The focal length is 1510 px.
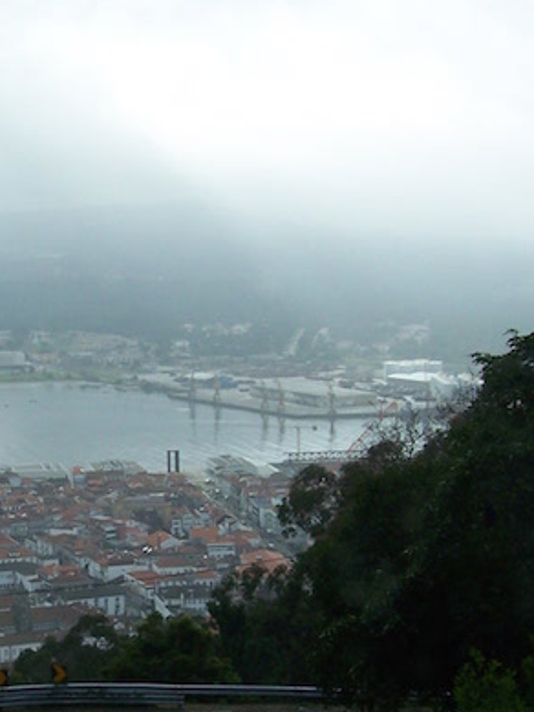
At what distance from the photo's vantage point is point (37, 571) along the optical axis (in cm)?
5838

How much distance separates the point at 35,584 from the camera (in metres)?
58.3

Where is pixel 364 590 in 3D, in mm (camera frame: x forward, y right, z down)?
(24867, 1613, 3861)

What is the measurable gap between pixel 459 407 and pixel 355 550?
833 inches

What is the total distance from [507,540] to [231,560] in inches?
1400

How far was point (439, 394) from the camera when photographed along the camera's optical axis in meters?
56.7

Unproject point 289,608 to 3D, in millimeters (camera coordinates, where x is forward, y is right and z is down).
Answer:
(52278, 807, 8782)

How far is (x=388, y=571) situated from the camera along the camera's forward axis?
81.7 ft

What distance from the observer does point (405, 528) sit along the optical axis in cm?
2511

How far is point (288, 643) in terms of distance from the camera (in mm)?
54697

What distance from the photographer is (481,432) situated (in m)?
23.7

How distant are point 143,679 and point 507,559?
32309 millimetres

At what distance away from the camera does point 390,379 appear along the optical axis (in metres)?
74.3

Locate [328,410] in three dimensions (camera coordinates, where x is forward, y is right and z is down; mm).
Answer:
(66158, 2639, 2421)

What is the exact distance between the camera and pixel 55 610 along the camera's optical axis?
58.9 metres

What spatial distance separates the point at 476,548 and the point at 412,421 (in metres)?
21.9
